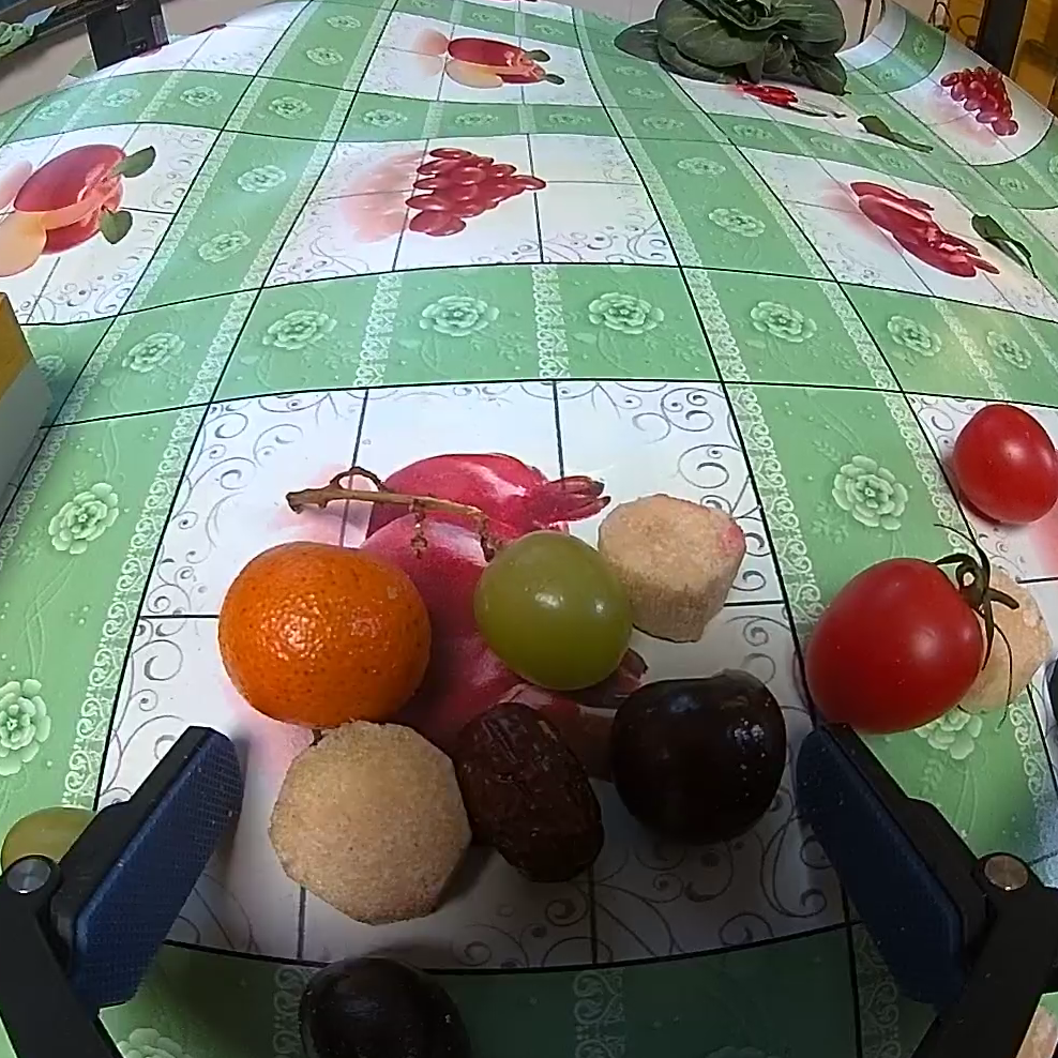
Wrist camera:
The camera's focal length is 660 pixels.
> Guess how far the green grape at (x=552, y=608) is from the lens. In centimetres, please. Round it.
11 centimetres
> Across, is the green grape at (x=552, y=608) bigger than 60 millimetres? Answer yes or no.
no
